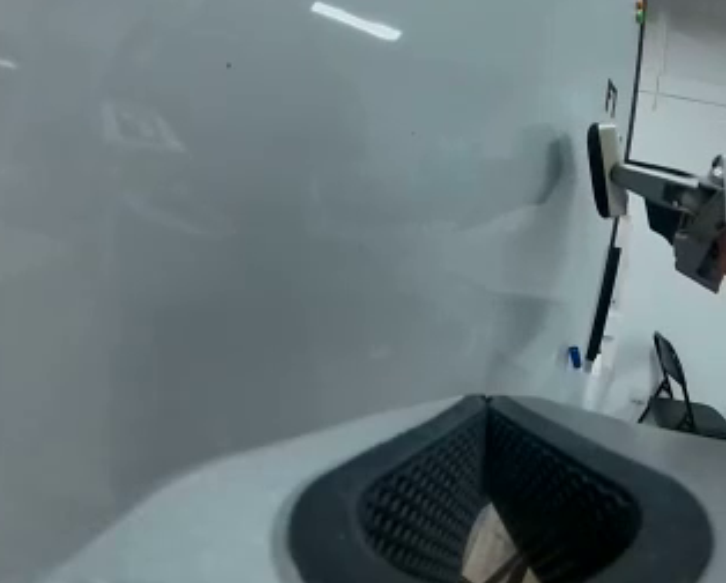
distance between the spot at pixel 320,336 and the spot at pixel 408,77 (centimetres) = 19
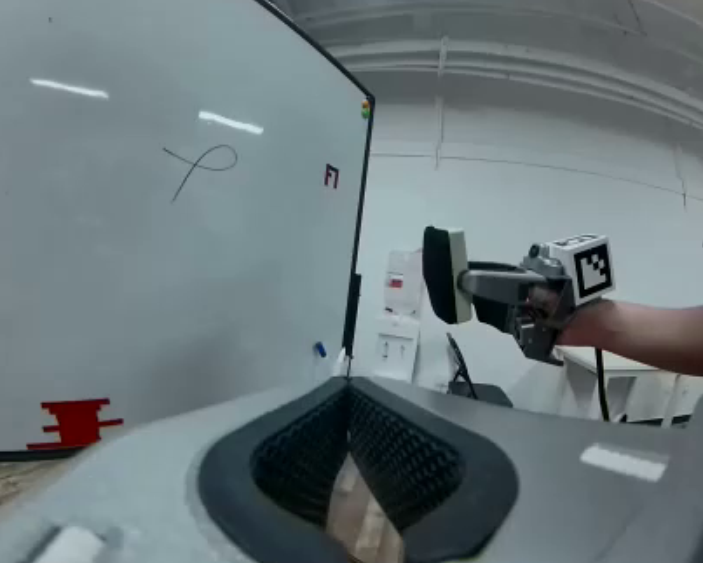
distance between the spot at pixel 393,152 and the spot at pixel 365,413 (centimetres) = 236
